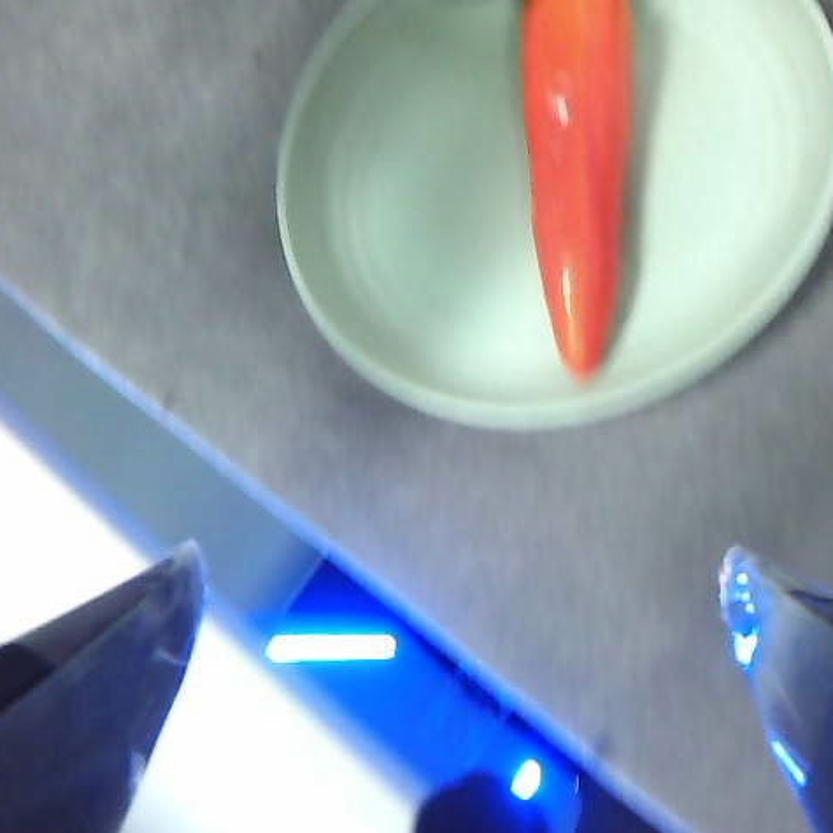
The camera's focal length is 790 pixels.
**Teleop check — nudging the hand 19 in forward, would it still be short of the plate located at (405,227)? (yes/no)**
no

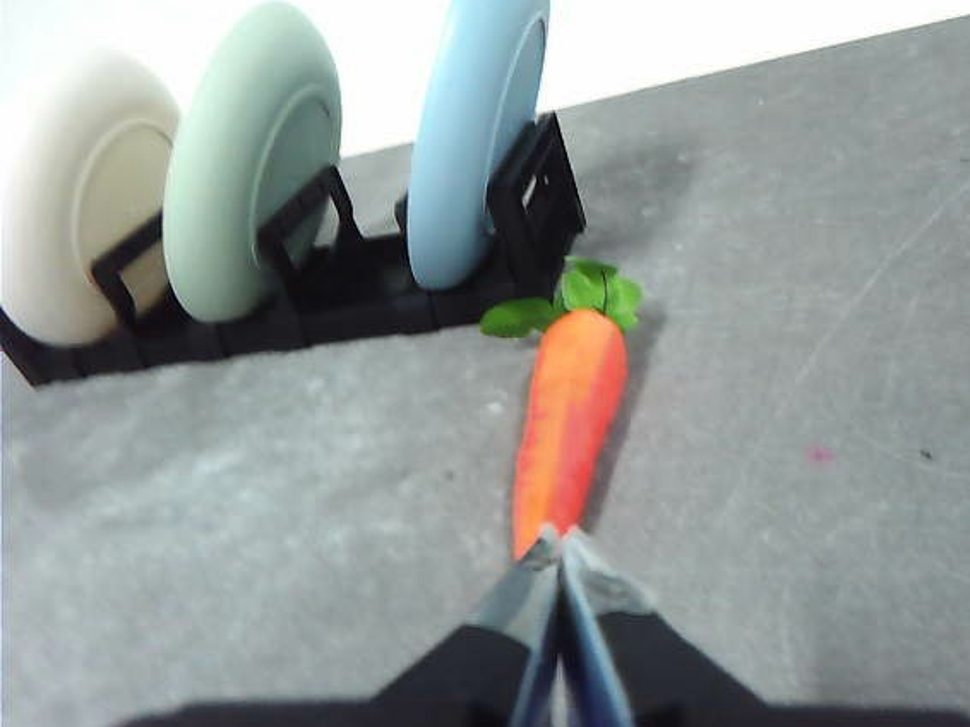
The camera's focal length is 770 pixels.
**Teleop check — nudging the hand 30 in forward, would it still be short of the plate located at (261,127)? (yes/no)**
no

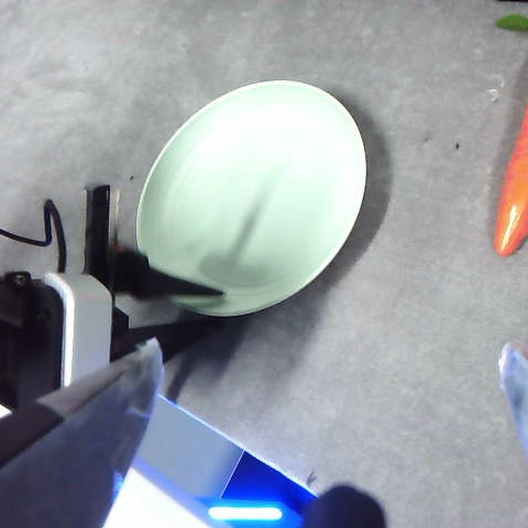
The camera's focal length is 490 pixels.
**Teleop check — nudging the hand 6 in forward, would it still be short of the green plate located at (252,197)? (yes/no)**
yes

